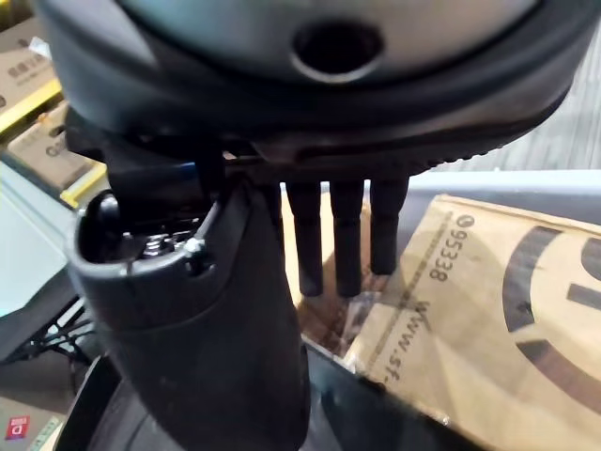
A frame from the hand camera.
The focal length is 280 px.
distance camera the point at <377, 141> Approximately 60 mm.
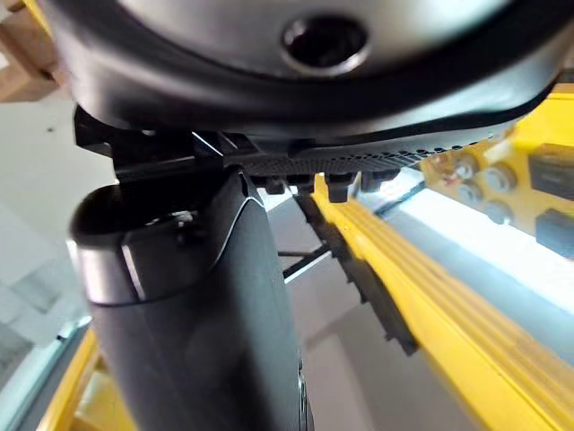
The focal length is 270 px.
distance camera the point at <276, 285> Approximately 97 mm.
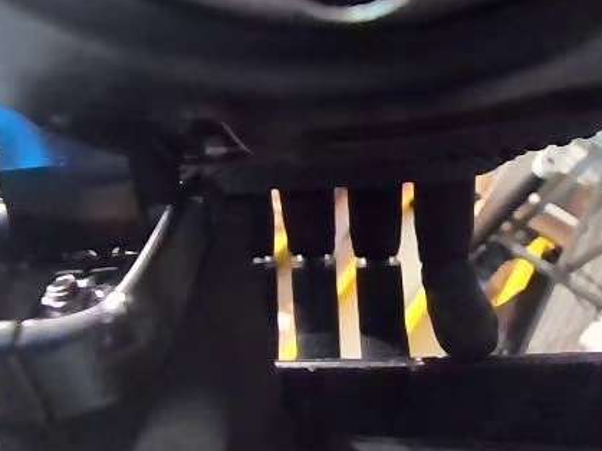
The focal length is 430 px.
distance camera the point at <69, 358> Approximately 49 mm.
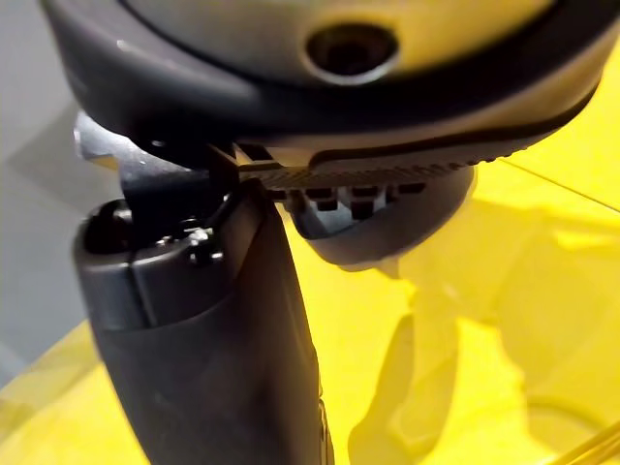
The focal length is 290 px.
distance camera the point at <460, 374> Approximately 145 mm.
